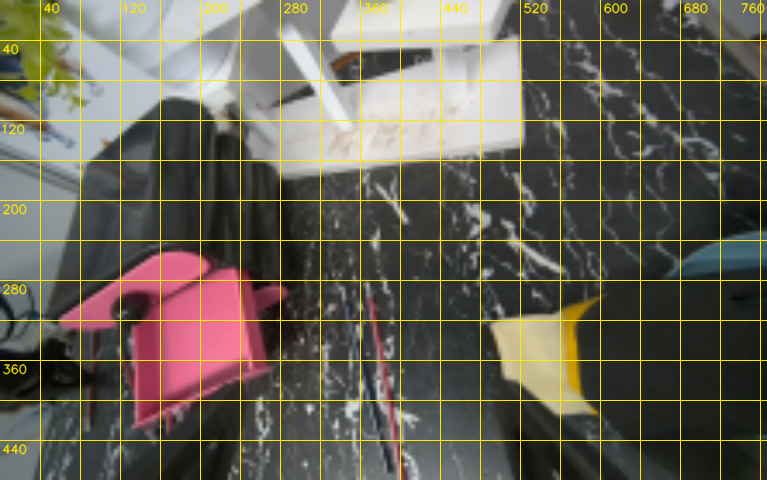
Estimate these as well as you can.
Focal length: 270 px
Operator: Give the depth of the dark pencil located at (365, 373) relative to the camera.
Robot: It's roughly 0.300 m from the lens.
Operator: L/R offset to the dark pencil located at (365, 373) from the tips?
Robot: It comes to 0.009 m left.
